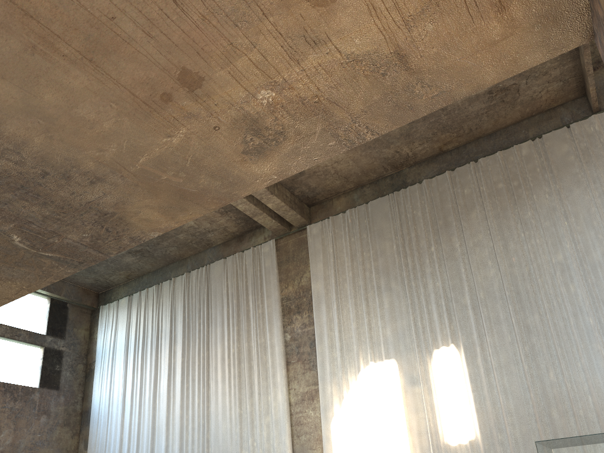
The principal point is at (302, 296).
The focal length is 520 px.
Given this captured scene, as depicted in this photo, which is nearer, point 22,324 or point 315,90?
point 315,90

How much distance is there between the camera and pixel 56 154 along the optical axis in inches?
152

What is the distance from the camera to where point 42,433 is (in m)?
16.2

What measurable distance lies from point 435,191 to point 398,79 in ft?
31.3

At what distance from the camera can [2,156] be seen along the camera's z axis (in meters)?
3.84

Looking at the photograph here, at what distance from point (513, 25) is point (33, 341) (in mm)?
17199

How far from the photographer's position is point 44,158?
12.8 feet

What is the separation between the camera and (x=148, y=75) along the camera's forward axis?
3.25 meters

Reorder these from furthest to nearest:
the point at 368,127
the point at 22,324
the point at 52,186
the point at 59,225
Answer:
1. the point at 22,324
2. the point at 59,225
3. the point at 52,186
4. the point at 368,127

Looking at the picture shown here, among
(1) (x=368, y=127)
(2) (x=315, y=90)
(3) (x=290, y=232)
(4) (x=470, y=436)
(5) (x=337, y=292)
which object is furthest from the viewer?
(3) (x=290, y=232)

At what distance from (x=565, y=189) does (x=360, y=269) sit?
4.85 metres

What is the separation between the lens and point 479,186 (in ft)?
39.3

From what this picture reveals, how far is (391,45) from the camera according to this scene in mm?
3167

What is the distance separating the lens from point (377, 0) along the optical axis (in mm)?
2883

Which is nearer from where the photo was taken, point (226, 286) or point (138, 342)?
point (226, 286)

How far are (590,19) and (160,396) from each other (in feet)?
47.7

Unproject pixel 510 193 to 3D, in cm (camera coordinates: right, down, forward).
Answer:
(463, -229, 1152)

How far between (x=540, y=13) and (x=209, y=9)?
1917mm

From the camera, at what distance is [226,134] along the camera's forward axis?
3785mm

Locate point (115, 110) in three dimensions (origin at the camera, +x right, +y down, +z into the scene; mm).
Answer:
(-1258, -1257, 3493)

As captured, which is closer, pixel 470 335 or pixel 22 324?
pixel 470 335

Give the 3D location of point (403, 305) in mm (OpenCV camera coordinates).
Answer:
(2371, 202, 12080)

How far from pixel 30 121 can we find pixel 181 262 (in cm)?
1374
